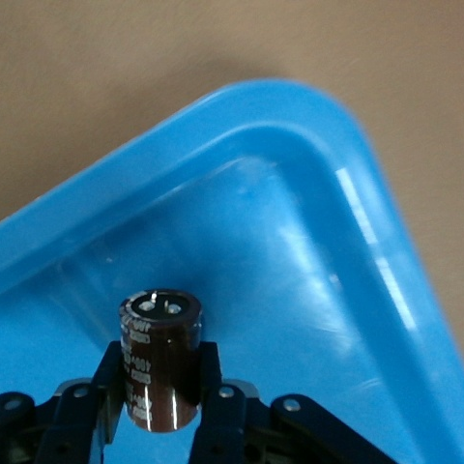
how long is the dark brown cylindrical capacitor
Use centimeters. Number only.
Answer:
5.0
How far should the jaws open to grab the dark brown cylindrical capacitor (centimeters)? Number only.
Answer:
2.6
